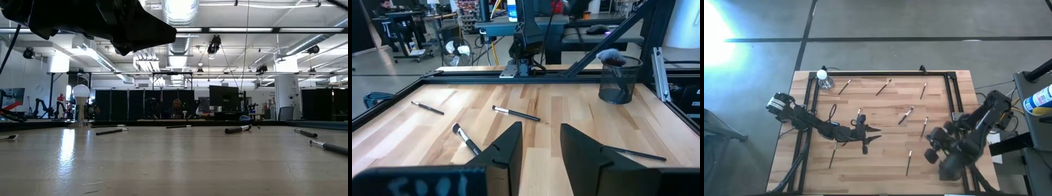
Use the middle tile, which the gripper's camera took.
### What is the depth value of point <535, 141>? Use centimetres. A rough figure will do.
The camera is 34 centimetres from point <535, 141>.

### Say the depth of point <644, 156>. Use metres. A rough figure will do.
About 0.29 metres from the camera.

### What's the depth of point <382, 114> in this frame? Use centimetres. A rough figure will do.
The camera is 46 centimetres from point <382, 114>.

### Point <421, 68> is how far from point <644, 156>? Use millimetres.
The distance is about 3827 millimetres.

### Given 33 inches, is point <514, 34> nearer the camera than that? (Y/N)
Y

